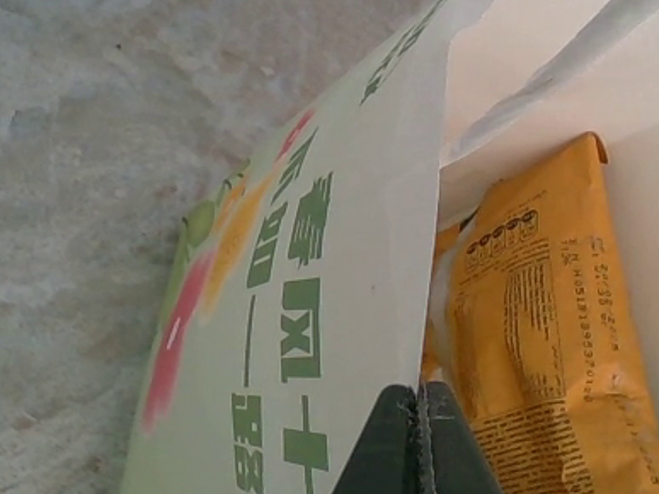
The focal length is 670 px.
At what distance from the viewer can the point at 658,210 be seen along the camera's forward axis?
0.711 ft

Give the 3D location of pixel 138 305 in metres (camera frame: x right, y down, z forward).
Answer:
(-0.092, 0.028, 0.342)

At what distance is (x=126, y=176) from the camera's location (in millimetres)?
356

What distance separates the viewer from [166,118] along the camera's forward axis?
0.374 meters

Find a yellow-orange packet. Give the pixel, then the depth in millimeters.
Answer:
(545, 339), 210 millimeters

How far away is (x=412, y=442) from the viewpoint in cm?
7.7

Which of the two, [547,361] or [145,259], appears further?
[145,259]

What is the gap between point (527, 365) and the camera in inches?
8.36

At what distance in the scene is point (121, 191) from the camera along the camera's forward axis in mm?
353

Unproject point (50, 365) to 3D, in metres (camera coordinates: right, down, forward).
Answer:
(-0.124, 0.052, 0.318)

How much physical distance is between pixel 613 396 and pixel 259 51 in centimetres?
30.3

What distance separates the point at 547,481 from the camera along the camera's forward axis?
199 mm

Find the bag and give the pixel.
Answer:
(307, 339)

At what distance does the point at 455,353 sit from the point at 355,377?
0.477 ft

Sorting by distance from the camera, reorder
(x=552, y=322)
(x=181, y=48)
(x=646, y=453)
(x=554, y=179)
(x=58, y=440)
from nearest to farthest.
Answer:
(x=646, y=453), (x=552, y=322), (x=554, y=179), (x=58, y=440), (x=181, y=48)

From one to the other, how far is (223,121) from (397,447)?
336 mm

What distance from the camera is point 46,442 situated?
1.018ft

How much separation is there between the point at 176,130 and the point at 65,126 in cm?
5.6

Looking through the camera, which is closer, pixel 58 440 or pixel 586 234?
pixel 586 234
